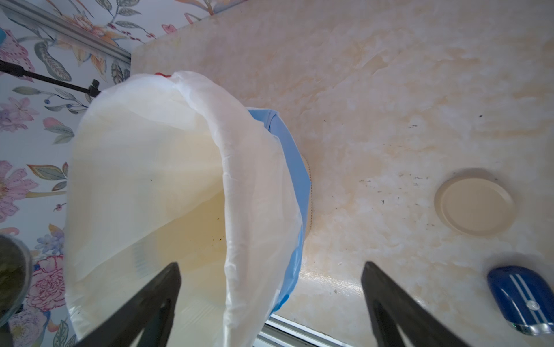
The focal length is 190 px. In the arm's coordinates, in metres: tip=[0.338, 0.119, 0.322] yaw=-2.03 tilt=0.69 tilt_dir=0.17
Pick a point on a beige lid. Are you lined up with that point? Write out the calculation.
Beige lid: pixel (474, 204)
Spot straight below the gripper: (342, 207)
Gap right in the picture ≈ 0.183 m
Gap up in the picture ≈ 0.017 m
Picture right, in the arm's axes = (cos(yaw), sin(yaw)) = (cos(-2.03), sin(-2.03)) = (-0.443, -0.896)
Picture up, in the arm's axes = (-sin(yaw), cos(yaw)) = (0.896, -0.443)
Move = gap right × picture right + gap up × picture up = 0.183 × (-0.443, -0.896) + 0.017 × (0.896, -0.443) = (-0.066, -0.171) m
New position = tip + move = (0.338, 0.119) + (-0.066, -0.171) = (0.272, -0.052) m
Length of the move = √((-0.066)² + (-0.171)²) = 0.183 m
Lined up (within 0.02 m)? 0.183 ≥ 0.02, so no
